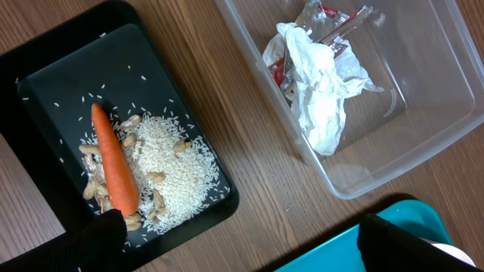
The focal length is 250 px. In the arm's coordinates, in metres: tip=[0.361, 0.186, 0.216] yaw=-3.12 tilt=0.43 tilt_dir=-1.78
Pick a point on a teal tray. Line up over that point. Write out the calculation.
Teal tray: at (335, 256)
Going straight down, the gripper lands at: (223, 155)
Error right in the picture ≈ 0.150 m
Error up in the picture ≈ -0.137 m
Picture right, in the arm's axes = (cos(yaw), sin(yaw)) = (cos(-3.12), sin(-3.12)) = (-1.000, -0.022)
Picture up, in the arm's axes = (-sin(yaw), cos(yaw)) = (0.022, -1.000)
Move = error right · picture right + error up · picture up = 0.150 · (-1.000, -0.022) + (-0.137) · (0.022, -1.000) = (-0.153, 0.134) m
Goal = tip + move = (0.361, 0.186) + (-0.153, 0.134) = (0.208, 0.320) m
Length of the move = √((-0.153)² + 0.134²) = 0.203 m
Lined up before the move (within 0.02 m)? 0.203 ≥ 0.02, so no
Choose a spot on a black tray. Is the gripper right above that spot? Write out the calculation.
Black tray: at (76, 59)
Going straight down, the gripper lands at: (223, 155)
Error right in the picture ≈ -0.178 m
Error up in the picture ≈ 0.117 m
Picture right, in the arm's axes = (cos(yaw), sin(yaw)) = (cos(-3.12), sin(-3.12)) = (-1.000, -0.022)
Picture up, in the arm's axes = (-sin(yaw), cos(yaw)) = (0.022, -1.000)
Move = error right · picture right + error up · picture up = -0.178 · (-1.000, -0.022) + 0.117 · (0.022, -1.000) = (0.181, -0.113) m
Goal = tip + move = (0.361, 0.186) + (0.181, -0.113) = (0.542, 0.073) m
Length of the move = √(0.181² + (-0.113)²) = 0.213 m
Lined up (within 0.02 m)? 0.213 ≥ 0.02, so no
